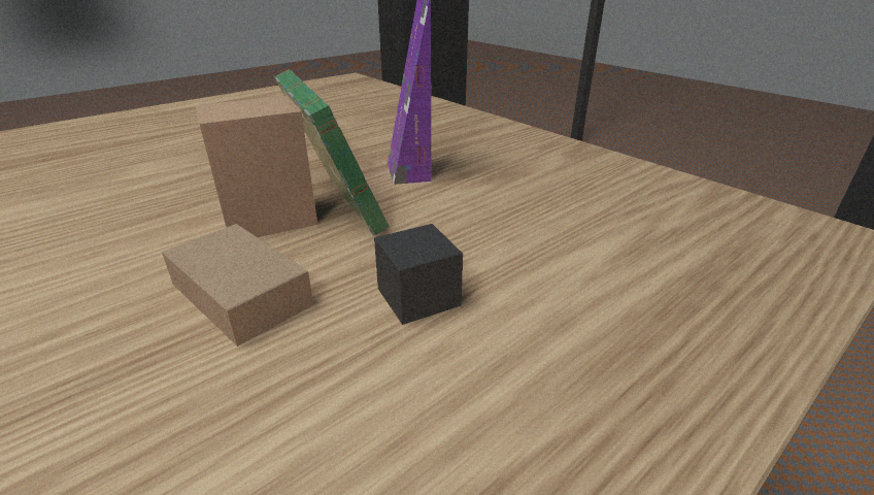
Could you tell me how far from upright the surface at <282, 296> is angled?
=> 0 degrees
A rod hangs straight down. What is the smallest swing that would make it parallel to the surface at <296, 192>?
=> 0 degrees
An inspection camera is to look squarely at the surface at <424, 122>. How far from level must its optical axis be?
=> 0 degrees
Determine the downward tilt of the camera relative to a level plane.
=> 32 degrees
